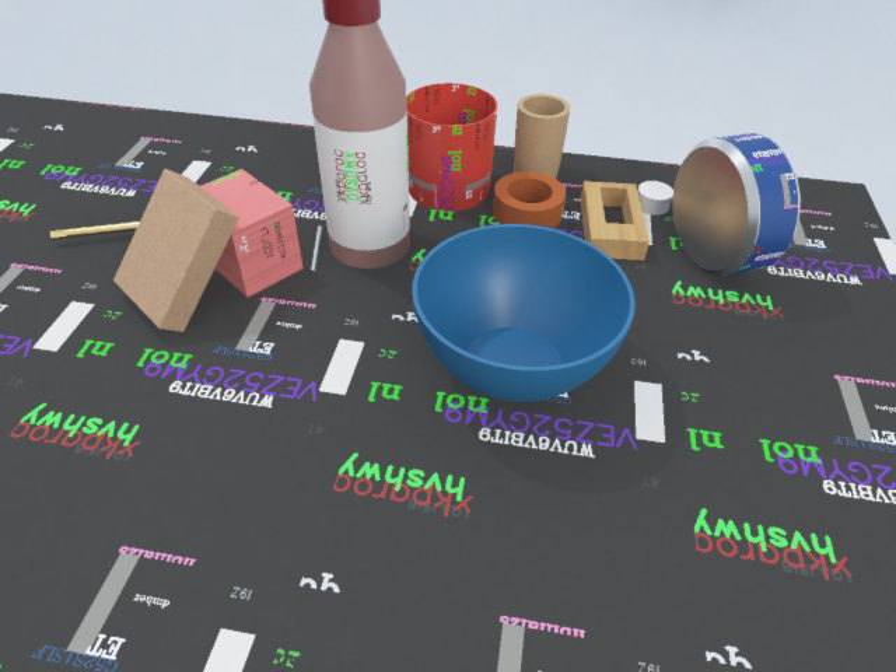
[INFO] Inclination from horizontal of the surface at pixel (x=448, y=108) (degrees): 89
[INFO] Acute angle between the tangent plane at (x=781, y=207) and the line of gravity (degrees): 31
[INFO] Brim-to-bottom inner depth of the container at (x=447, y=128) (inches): 2.3
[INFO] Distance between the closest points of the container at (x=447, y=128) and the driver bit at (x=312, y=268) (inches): 2.9
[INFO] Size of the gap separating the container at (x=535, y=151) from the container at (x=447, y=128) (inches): 0.8
